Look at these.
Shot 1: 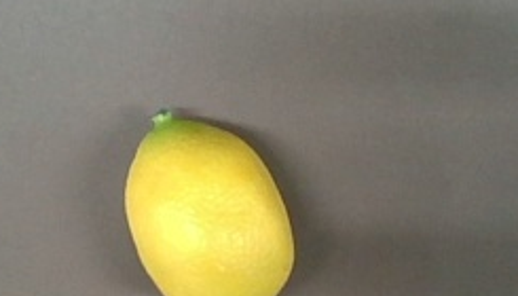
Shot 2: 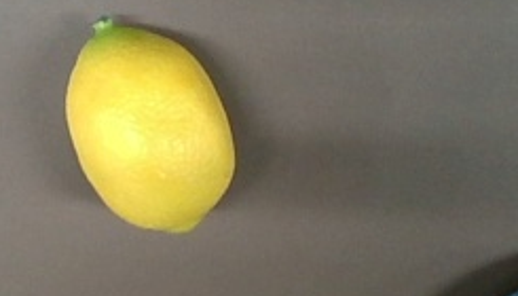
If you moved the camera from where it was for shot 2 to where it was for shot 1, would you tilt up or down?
up
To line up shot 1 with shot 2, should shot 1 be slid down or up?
up
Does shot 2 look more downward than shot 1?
yes
